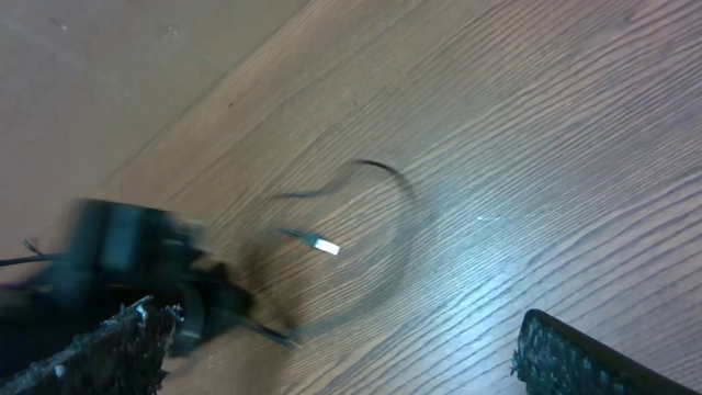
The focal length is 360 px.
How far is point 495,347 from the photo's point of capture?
0.340 meters

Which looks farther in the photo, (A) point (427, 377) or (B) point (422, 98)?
(B) point (422, 98)

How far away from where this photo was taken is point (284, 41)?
2.025 ft

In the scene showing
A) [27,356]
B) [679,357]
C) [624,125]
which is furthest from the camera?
[624,125]

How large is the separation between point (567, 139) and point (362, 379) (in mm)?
335

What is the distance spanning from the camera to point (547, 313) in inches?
12.93

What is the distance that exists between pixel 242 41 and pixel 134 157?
0.338 meters

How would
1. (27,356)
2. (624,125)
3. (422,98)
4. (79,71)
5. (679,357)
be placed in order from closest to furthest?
1. (27,356)
2. (679,357)
3. (624,125)
4. (422,98)
5. (79,71)

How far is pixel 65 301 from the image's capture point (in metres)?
0.254

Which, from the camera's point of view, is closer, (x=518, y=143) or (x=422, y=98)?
(x=518, y=143)

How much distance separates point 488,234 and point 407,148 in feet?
0.471

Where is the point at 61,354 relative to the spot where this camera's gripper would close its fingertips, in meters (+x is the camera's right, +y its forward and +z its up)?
(-0.053, -0.029, 0.005)

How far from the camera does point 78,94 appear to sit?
599 mm

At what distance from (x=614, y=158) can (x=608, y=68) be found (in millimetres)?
100

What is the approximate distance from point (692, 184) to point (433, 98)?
0.264 meters

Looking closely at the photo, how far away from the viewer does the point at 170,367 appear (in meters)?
0.523

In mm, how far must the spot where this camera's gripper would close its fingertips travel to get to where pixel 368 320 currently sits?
330

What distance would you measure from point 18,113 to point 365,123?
58.4 cm

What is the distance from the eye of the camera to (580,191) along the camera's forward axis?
0.345 meters

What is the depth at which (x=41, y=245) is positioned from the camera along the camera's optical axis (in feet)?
2.661

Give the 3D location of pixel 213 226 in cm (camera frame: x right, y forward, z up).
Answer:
(-21.4, 56.6, -4.9)

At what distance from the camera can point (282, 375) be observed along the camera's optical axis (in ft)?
1.427

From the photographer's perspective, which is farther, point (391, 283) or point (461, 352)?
point (391, 283)

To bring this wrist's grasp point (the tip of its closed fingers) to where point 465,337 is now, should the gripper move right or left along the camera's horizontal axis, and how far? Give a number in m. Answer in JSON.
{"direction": "right", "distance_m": 0.118}

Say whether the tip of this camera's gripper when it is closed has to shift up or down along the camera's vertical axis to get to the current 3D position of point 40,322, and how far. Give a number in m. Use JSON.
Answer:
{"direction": "down", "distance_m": 0.045}

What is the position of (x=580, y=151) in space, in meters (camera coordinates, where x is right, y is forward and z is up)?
(0.234, 0.355, 0.044)

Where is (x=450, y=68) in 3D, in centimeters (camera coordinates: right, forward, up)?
(13.0, 45.2, 16.2)
